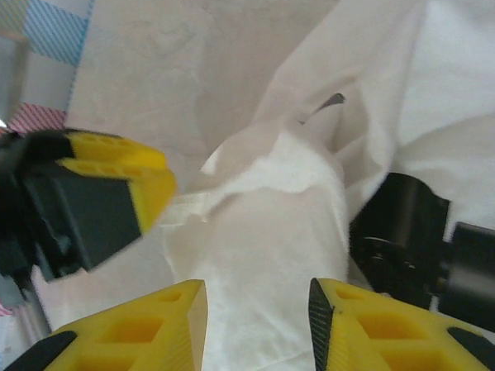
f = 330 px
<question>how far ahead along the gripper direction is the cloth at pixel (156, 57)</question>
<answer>322 mm</answer>
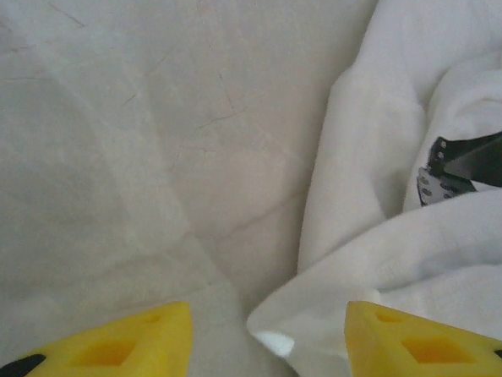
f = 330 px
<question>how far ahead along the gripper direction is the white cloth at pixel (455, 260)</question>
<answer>36 mm</answer>
